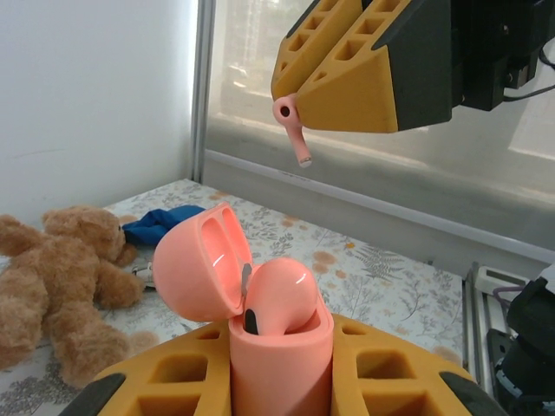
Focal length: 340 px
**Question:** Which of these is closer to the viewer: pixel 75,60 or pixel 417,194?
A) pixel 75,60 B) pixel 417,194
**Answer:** A) pixel 75,60

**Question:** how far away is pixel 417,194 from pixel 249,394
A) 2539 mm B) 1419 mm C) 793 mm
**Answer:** C) 793 mm

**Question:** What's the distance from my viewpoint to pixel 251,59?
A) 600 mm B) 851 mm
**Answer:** B) 851 mm

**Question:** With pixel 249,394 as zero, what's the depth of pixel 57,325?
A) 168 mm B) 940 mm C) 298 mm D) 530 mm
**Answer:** C) 298 mm

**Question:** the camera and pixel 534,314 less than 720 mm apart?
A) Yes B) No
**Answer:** A) Yes

